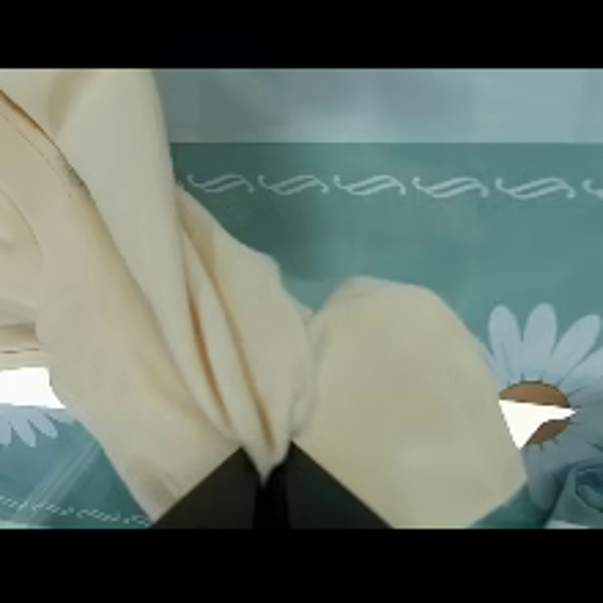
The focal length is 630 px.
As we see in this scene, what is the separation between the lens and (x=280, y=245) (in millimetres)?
320

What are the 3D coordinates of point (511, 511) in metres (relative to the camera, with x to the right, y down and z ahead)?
(0.119, 0.119, 0.360)

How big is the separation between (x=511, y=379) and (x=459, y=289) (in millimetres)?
57

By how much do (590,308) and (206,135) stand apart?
199 millimetres

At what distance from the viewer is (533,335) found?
316 mm

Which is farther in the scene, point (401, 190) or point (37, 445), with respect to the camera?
point (37, 445)

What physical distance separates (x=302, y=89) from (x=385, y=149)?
0.046 m

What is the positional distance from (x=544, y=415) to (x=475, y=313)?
6.8cm

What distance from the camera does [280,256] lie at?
323mm

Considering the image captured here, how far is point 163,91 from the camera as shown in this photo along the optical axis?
0.298 m

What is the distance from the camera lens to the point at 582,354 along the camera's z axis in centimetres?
31.6

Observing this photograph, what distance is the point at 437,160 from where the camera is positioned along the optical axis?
11.41 inches

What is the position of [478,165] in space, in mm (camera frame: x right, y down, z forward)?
(78, -60, 288)

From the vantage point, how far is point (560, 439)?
1.104ft

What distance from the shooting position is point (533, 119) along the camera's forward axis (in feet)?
0.907

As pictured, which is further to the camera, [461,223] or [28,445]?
[28,445]

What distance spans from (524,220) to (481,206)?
20 millimetres

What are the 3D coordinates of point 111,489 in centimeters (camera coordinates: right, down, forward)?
(-12.8, 12.6, 41.1)

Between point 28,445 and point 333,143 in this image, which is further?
point 28,445

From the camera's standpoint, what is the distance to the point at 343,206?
306 mm

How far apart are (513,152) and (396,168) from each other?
0.164 feet
